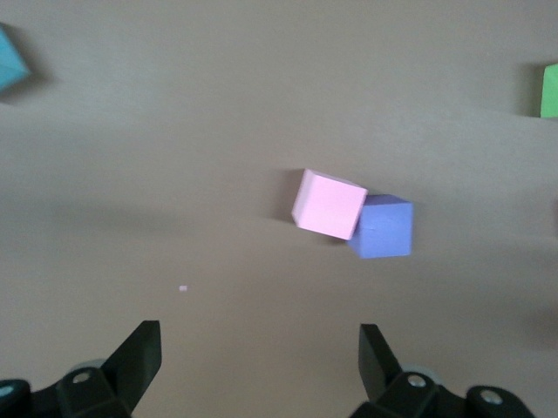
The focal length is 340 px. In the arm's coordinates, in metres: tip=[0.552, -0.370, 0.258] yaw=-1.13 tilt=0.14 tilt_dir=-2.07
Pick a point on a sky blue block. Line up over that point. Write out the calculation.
Sky blue block: at (14, 70)
Spot straight below the gripper: (256, 222)
Error right in the picture ≈ -0.243 m
Error up in the picture ≈ 0.174 m
Picture right, in the arm's axes = (cos(yaw), sin(yaw)) = (cos(-1.13), sin(-1.13)) = (0.427, -0.904)
Picture up, in the arm's axes = (-sin(yaw), cos(yaw)) = (0.904, 0.427)
Move = error right * picture right + error up * picture up = -0.243 * (0.427, -0.904) + 0.174 * (0.904, 0.427) = (0.054, 0.294) m
Goal = tip + move = (0.552, -0.370) + (0.054, 0.294) = (0.606, -0.076) m
Distance to move = sqrt(0.054^2 + 0.294^2) = 0.299 m
Already lined up (within 0.02 m)? 0.299 >= 0.02, so no
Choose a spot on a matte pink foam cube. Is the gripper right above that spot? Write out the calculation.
Matte pink foam cube: at (328, 204)
Spot straight below the gripper: (256, 222)
Error right in the picture ≈ 0.077 m
Error up in the picture ≈ 0.030 m
Picture right, in the arm's axes = (cos(yaw), sin(yaw)) = (cos(-1.13), sin(-1.13)) = (0.427, -0.904)
Picture up, in the arm's axes = (-sin(yaw), cos(yaw)) = (0.904, 0.427)
Move = error right * picture right + error up * picture up = 0.077 * (0.427, -0.904) + 0.030 * (0.904, 0.427) = (0.060, -0.057) m
Goal = tip + move = (0.552, -0.370) + (0.060, -0.057) = (0.612, -0.427) m
Distance to move = sqrt(0.060^2 + (-0.057)^2) = 0.083 m
Lined up (within 0.02 m)? 0.083 >= 0.02, so no
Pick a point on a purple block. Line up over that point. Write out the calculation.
Purple block: at (384, 228)
Spot straight below the gripper: (256, 222)
Error right in the picture ≈ 0.141 m
Error up in the picture ≈ 0.001 m
Picture right, in the arm's axes = (cos(yaw), sin(yaw)) = (cos(-1.13), sin(-1.13)) = (0.427, -0.904)
Picture up, in the arm's axes = (-sin(yaw), cos(yaw)) = (0.904, 0.427)
Move = error right * picture right + error up * picture up = 0.141 * (0.427, -0.904) + 0.001 * (0.904, 0.427) = (0.061, -0.127) m
Goal = tip + move = (0.552, -0.370) + (0.061, -0.127) = (0.613, -0.497) m
Distance to move = sqrt(0.061^2 + (-0.127)^2) = 0.141 m
Already lined up (within 0.02 m)? 0.141 >= 0.02, so no
